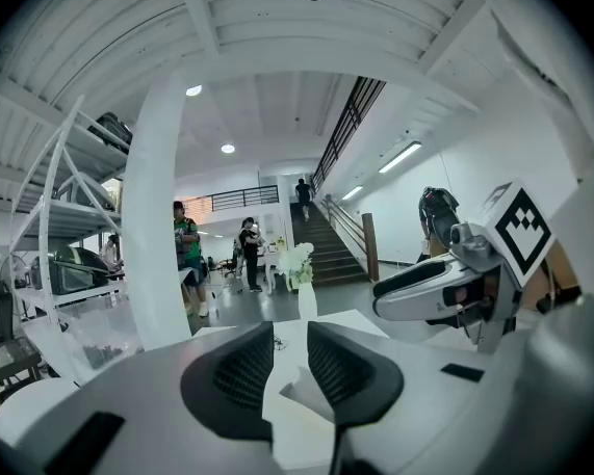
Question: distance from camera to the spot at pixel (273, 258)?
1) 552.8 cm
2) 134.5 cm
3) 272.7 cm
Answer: 3) 272.7 cm

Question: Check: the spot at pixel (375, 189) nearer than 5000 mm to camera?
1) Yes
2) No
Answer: 1) Yes

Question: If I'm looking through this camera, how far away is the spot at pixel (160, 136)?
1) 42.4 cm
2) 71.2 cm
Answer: 2) 71.2 cm

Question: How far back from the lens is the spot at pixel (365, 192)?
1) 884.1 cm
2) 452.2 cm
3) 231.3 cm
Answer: 2) 452.2 cm

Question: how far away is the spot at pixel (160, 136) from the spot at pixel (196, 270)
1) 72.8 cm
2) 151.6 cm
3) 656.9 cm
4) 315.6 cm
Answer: 2) 151.6 cm

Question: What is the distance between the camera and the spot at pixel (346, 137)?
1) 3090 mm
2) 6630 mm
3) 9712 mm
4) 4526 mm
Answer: 1) 3090 mm

